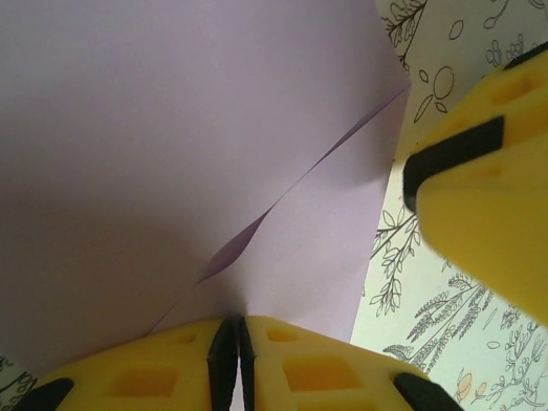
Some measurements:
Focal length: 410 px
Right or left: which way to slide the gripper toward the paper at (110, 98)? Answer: left
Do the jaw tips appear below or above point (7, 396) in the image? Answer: above
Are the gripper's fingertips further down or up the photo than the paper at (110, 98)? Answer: down
